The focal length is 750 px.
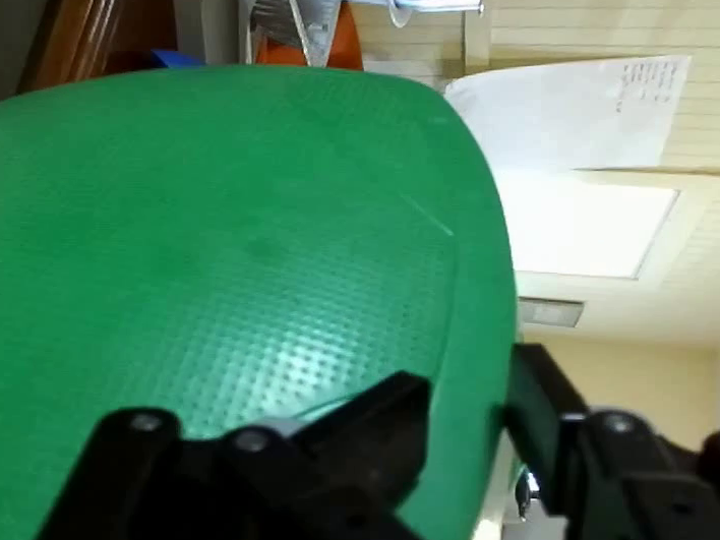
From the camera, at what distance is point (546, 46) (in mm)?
2373

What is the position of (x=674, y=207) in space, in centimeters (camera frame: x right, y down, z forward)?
(128.4, -25.1, 315.0)

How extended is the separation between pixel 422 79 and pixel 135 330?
2578mm

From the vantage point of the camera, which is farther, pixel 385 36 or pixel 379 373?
pixel 385 36

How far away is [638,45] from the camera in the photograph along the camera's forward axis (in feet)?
7.584

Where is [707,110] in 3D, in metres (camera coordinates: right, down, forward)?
(1.139, -0.523, 2.554)

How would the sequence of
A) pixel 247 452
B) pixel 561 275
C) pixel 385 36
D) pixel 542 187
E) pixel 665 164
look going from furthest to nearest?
pixel 561 275 → pixel 542 187 → pixel 665 164 → pixel 385 36 → pixel 247 452

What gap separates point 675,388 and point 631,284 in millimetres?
904

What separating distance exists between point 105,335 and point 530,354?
3.51 inches

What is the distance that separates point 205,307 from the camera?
0.160m

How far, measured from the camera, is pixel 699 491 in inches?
4.01

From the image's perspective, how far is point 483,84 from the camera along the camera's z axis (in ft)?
8.436

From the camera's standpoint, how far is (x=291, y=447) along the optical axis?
0.116m

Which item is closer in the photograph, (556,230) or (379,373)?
(379,373)

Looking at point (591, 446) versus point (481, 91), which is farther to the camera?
point (481, 91)

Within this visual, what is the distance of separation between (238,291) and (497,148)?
9.227 feet

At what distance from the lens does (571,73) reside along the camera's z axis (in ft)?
8.087

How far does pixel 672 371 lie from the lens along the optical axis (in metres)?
4.371

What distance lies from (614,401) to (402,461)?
4.672 m

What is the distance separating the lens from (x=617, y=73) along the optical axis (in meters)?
2.434

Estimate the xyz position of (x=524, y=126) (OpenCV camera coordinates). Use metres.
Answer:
(0.587, -0.513, 2.749)

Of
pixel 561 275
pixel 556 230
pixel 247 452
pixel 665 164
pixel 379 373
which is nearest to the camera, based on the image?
pixel 247 452

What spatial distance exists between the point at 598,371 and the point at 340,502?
4737 millimetres
